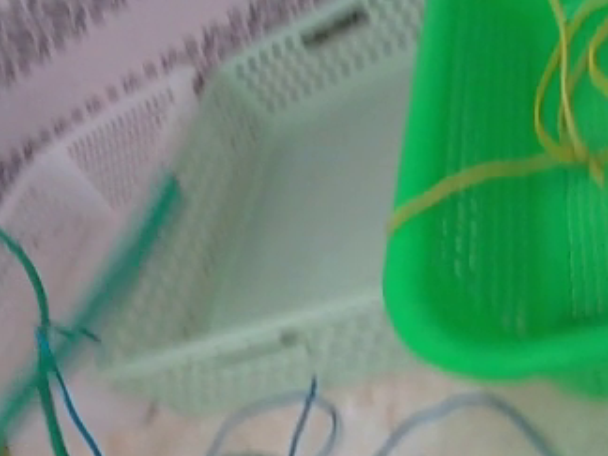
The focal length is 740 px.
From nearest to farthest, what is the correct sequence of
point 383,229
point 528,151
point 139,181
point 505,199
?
point 505,199
point 528,151
point 383,229
point 139,181

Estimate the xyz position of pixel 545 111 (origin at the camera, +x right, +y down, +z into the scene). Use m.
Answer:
(0.156, -0.075, 0.470)

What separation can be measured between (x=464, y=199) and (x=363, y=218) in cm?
16.6

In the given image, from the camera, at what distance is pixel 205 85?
654 millimetres

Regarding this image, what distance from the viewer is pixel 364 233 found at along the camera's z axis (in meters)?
0.522

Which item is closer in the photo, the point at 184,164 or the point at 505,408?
the point at 505,408

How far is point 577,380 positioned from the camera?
1.040ft

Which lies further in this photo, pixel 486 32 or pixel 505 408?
pixel 486 32

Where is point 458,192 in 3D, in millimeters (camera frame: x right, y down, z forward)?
(78, -18, 372)

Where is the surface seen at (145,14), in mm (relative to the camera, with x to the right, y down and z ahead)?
(-152, -206, 703)

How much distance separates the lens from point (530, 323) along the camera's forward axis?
36.9 centimetres

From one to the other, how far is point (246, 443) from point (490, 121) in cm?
24.8

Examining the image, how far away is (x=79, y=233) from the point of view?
0.792m

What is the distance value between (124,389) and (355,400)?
0.503 feet

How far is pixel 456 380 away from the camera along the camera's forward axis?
1.303 ft

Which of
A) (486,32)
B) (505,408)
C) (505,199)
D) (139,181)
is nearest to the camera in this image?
(505,408)

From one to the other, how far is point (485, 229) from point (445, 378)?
0.086m

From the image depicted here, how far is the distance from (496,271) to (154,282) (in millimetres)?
267

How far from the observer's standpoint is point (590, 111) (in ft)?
1.459

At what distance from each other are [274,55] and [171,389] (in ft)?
1.047

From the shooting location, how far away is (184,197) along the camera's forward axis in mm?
592

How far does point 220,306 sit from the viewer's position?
0.578 metres
